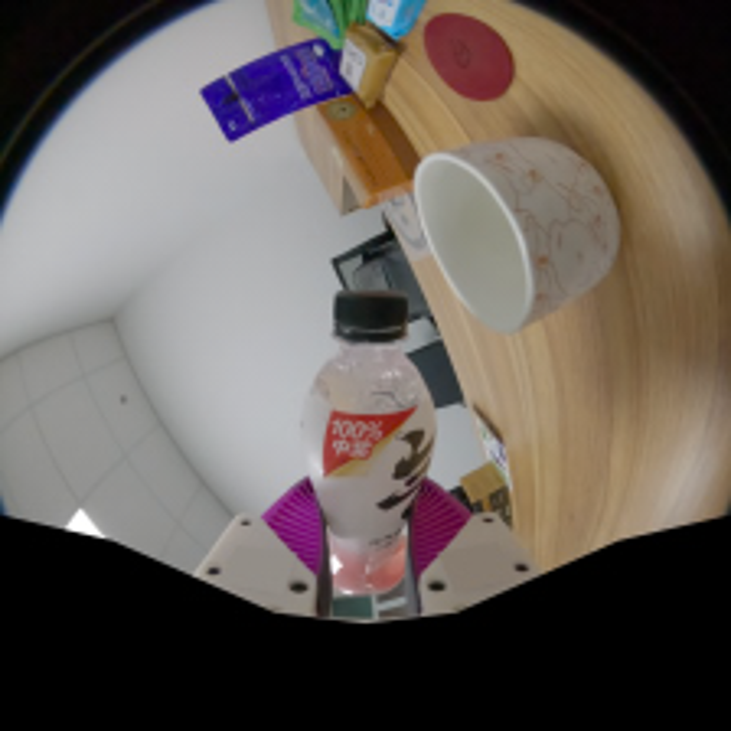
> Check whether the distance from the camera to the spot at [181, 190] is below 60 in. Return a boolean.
True
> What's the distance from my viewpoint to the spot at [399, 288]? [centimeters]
111.1 cm.
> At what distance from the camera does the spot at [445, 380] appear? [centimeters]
151.6 cm.
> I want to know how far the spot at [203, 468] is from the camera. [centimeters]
190.3 cm.
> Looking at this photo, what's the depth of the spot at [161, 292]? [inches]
60.6 in.
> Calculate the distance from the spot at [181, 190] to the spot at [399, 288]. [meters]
1.103 m.
